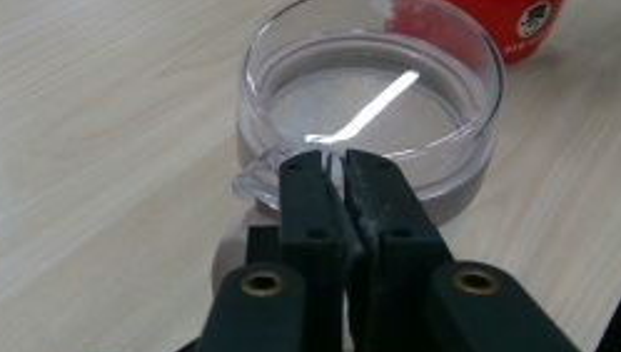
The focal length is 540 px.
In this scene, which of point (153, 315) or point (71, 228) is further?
point (71, 228)

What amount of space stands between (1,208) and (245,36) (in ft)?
0.591

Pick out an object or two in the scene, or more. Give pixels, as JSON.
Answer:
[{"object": "clear round jar lid", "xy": [370, 96]}]

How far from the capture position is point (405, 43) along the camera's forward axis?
191 mm

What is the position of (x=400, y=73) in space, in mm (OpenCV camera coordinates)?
(31, -36, 191)

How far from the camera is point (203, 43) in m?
0.344

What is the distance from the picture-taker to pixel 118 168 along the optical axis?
10.62 inches

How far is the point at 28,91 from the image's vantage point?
1.008ft

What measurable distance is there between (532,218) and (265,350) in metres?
0.227

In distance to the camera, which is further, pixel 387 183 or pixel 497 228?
pixel 497 228

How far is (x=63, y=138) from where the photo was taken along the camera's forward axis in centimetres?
28.2

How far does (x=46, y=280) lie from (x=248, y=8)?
231mm

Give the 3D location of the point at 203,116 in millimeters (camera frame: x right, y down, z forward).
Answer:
(-60, -33, 298)

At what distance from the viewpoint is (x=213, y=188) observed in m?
0.263

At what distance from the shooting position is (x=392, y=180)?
99mm

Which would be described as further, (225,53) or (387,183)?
(225,53)

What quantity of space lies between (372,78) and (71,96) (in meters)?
0.198

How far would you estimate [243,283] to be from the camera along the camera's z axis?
7.2 centimetres
